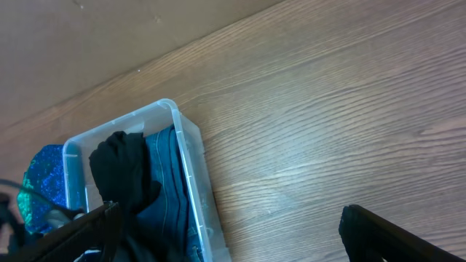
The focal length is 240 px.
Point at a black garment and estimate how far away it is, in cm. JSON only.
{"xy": [119, 159], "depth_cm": 46.2}
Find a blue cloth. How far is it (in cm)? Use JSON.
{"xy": [167, 217], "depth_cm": 44.7}
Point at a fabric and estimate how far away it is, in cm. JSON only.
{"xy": [44, 179], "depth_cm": 59.5}
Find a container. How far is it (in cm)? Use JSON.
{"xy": [153, 117], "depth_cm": 46.8}
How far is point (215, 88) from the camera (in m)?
0.56
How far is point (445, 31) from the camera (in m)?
0.44
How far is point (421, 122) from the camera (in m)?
0.42
